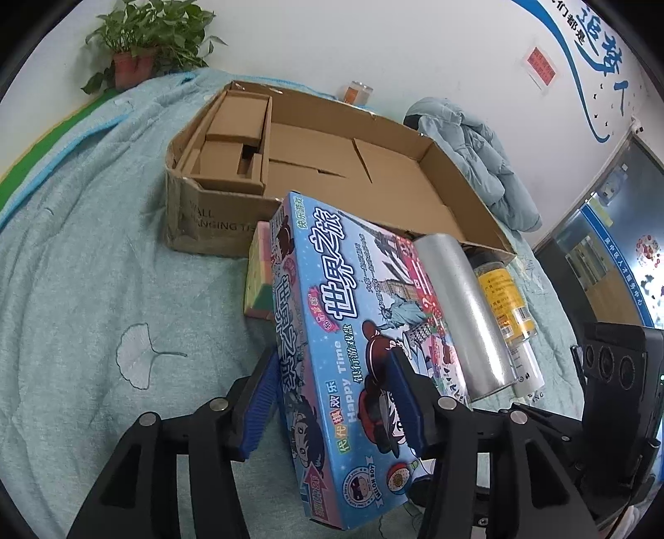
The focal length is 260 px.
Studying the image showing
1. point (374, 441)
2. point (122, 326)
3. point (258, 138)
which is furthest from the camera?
point (258, 138)

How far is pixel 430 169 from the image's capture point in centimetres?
55.5

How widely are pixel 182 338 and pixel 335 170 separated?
36.1 centimetres

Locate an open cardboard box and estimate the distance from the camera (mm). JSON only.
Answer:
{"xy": [199, 224], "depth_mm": 203}

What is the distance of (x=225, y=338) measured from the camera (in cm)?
19.7

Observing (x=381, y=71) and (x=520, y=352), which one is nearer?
(x=520, y=352)

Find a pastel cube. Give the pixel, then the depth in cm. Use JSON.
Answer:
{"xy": [259, 282], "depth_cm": 18.0}

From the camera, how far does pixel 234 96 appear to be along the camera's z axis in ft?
1.09

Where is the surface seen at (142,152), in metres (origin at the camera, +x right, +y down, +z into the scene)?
(-0.298, -0.211, 0.275)

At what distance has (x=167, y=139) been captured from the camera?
1.028 feet

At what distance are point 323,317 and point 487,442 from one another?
9.1cm

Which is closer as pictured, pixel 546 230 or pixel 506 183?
pixel 506 183

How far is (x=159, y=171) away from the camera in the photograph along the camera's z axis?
0.27m

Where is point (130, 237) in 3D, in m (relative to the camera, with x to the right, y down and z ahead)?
(-0.210, -0.051, 0.202)

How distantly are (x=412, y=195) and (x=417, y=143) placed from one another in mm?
202

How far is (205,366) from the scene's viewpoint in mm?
177

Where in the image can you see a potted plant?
[137,54]

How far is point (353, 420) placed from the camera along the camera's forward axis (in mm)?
100

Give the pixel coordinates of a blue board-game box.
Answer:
(353, 332)

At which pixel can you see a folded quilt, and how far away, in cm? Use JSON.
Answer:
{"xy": [477, 154], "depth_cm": 60.9}

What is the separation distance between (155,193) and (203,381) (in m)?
0.23

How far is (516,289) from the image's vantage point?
0.885ft

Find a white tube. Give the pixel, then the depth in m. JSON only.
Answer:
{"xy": [527, 369], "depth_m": 0.281}
